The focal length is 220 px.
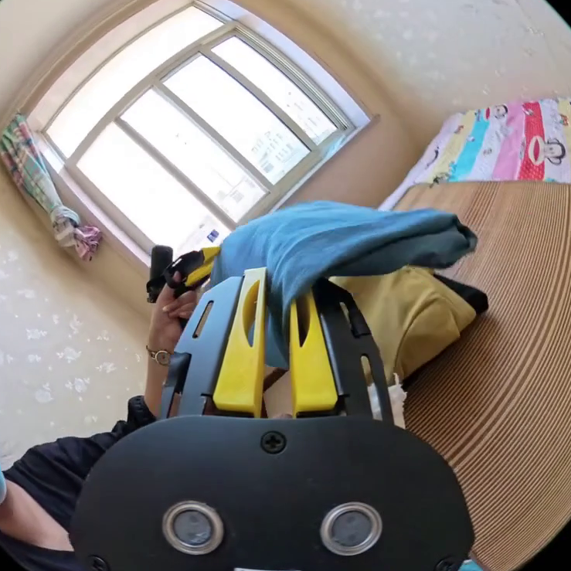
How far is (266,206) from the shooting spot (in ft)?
4.26

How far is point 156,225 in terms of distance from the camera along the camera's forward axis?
1.17 m

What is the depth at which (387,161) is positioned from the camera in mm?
1286

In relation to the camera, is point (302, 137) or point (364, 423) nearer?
point (364, 423)

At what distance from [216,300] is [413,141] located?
75.11 inches

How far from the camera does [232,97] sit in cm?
111.5

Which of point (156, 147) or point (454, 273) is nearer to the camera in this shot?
point (454, 273)

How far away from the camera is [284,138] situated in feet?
4.17

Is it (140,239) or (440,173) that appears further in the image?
(140,239)

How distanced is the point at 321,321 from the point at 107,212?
156.4cm

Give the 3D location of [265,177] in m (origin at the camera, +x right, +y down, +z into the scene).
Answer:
(-0.124, -0.691, 1.279)

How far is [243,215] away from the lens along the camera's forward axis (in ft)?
4.27

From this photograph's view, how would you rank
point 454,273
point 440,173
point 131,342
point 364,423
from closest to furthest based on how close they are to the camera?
1. point 364,423
2. point 454,273
3. point 440,173
4. point 131,342

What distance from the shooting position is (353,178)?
127.4 centimetres

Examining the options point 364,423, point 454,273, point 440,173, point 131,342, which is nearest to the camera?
point 364,423

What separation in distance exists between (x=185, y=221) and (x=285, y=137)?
2.864ft

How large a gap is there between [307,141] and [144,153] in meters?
1.10

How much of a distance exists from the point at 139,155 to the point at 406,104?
1.85 meters

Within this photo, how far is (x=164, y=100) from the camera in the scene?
98.6 centimetres

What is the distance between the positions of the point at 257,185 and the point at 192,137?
1.774ft

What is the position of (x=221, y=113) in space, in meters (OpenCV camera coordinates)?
(-0.414, -1.143, 1.124)

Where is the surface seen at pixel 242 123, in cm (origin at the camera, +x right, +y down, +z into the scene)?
(-27.7, -107.6, 117.8)

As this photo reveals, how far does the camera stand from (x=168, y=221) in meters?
1.19
